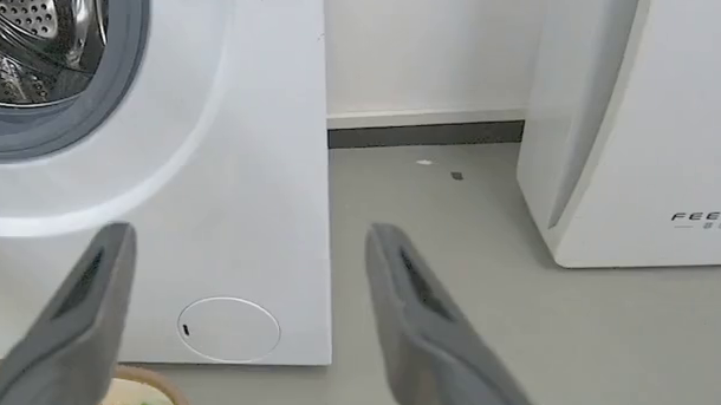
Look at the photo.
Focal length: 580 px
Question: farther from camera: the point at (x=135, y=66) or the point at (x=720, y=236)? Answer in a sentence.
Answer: The point at (x=720, y=236) is more distant.

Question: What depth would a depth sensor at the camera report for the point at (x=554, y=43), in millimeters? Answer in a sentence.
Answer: It's 776 millimeters away.

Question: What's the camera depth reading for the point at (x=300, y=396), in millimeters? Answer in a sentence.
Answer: The depth is 669 millimeters.

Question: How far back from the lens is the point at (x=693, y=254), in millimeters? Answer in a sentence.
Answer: The depth is 816 millimeters.

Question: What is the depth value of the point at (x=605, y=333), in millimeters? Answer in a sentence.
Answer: I'd say 759 millimeters.

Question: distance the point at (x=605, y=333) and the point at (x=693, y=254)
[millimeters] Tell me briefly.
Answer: Approximately 162 millimeters.

